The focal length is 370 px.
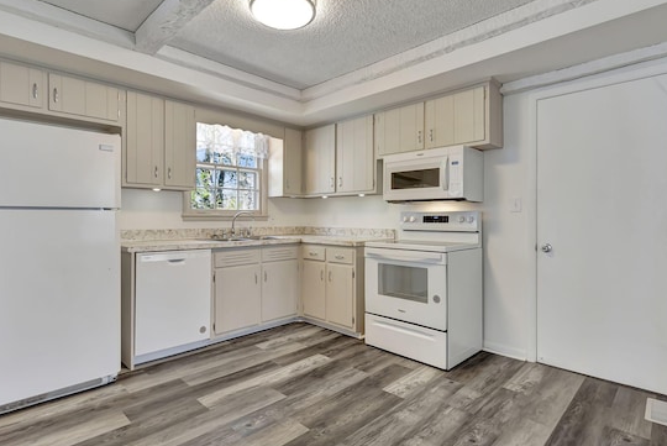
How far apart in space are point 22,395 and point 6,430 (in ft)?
0.72

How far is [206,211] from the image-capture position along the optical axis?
3.79m

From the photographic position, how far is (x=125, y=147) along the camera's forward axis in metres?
3.01

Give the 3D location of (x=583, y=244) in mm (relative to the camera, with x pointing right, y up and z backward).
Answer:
(1837, -156, -2773)

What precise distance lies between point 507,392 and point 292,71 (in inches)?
121

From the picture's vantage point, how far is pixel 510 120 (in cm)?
312

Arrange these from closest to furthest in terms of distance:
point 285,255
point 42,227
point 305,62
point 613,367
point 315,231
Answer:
point 42,227 < point 613,367 < point 305,62 < point 285,255 < point 315,231

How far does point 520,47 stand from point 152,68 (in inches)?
103

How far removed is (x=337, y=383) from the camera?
8.44 feet

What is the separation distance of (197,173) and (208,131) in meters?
0.44

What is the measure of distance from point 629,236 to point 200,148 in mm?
3700

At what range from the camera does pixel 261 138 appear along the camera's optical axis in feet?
13.8

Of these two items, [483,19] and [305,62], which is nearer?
[483,19]

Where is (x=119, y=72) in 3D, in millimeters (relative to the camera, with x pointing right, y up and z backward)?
(-1605, 1126, -2743)

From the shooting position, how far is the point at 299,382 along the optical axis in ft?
8.48

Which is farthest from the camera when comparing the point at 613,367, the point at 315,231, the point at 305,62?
the point at 315,231

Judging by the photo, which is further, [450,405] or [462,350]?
[462,350]

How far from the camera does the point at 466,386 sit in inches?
101

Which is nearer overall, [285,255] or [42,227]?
[42,227]

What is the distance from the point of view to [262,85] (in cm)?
354

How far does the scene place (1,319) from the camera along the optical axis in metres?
2.09

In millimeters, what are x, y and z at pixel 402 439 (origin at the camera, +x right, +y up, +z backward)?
(358, -1135, -1947)

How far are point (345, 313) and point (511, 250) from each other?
1.58m
